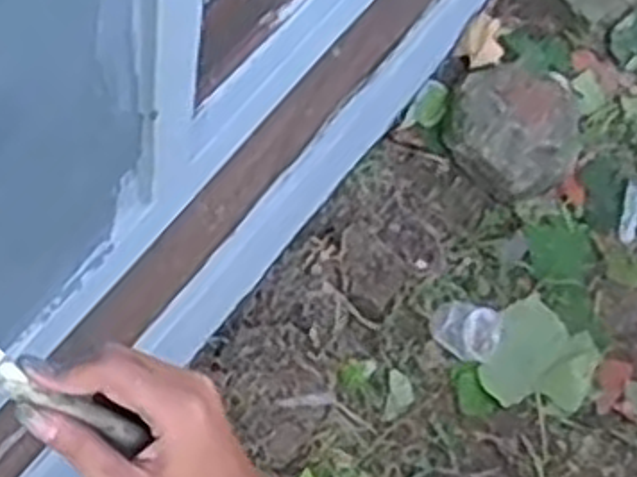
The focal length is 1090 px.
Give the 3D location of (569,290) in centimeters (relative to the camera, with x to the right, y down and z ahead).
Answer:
(36.7, 7.5, 166.7)

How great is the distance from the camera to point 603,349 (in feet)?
5.411

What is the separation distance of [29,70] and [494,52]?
48.85 inches

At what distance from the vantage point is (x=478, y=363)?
159.1cm

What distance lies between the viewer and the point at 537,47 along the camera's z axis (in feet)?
5.783

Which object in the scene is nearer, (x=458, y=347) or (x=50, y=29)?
(x=50, y=29)

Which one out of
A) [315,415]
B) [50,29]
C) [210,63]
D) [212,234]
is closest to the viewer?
[50,29]

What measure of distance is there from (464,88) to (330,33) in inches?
23.76

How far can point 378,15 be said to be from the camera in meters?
1.307

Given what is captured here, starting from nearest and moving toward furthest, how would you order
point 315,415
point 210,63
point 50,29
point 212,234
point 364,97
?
point 50,29 → point 210,63 → point 212,234 → point 315,415 → point 364,97

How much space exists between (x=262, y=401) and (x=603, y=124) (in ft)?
2.385

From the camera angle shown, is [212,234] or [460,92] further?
[460,92]

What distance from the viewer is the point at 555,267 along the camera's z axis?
65.84 inches

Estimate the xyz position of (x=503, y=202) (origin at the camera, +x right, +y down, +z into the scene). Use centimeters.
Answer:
(27.3, -5.4, 166.8)

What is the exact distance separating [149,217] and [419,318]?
0.780 meters

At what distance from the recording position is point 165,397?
19.20 inches

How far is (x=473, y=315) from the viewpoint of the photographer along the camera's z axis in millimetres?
1614

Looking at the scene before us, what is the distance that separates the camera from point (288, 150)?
48.76 inches

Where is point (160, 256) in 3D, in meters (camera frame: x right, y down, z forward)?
(-0.162, 0.019, 1.102)

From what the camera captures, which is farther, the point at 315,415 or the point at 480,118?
the point at 480,118

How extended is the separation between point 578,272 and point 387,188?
0.311 meters

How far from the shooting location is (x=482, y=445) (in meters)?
1.554

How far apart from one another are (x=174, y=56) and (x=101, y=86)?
8.5 cm
